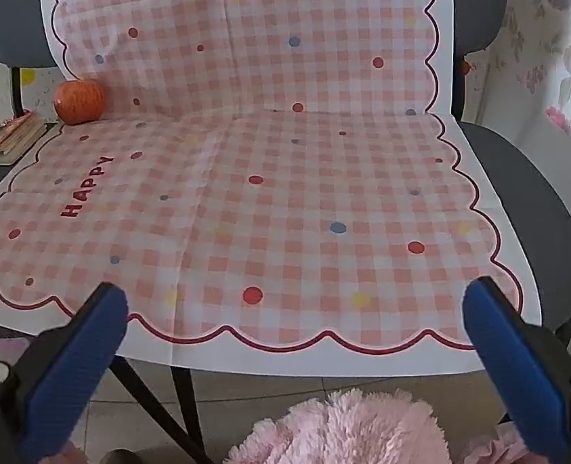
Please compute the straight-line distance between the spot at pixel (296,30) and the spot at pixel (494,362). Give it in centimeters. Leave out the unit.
50.3
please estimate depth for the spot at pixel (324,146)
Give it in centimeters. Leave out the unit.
48.4
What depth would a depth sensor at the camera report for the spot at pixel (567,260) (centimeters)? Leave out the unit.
32.9
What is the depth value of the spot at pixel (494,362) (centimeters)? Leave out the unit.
9.2
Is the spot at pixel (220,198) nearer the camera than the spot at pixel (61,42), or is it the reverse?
spot at pixel (220,198)
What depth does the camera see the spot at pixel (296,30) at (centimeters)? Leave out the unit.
49.8
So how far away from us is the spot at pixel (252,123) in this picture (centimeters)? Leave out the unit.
51.4
